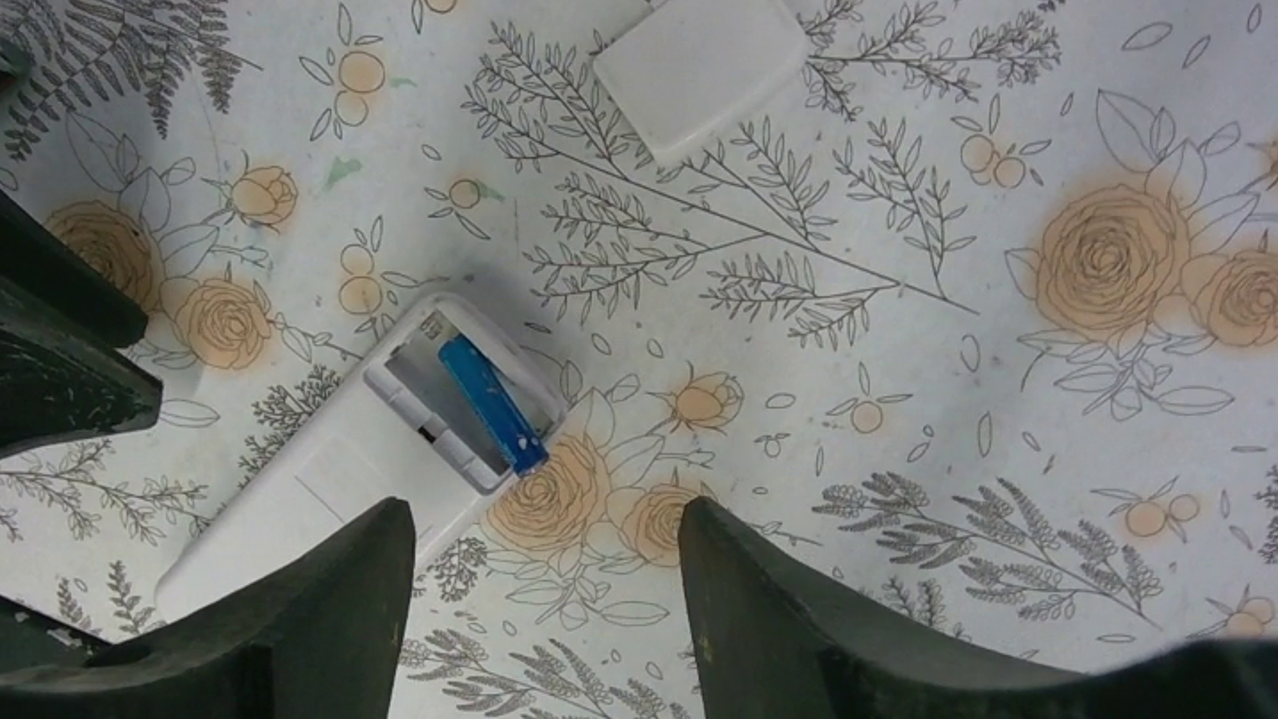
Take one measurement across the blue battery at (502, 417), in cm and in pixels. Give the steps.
Actual span ≈ 4.2 cm
Opposite edges: (450, 339), (536, 468)
Apparent span = √((536 - 450)² + (468 - 339)²) = 155 px
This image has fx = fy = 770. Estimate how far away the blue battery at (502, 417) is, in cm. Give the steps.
Distance from the camera = focal length · actual span / apparent span = 770 · 4.2 / 155 = 20.9 cm
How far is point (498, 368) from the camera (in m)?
0.22
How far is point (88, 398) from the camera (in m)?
0.19
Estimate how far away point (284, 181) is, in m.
0.22
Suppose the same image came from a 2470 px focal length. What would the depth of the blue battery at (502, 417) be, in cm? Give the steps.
Distance from the camera = focal length · actual span / apparent span = 2470 · 4.2 / 155 = 66.9 cm
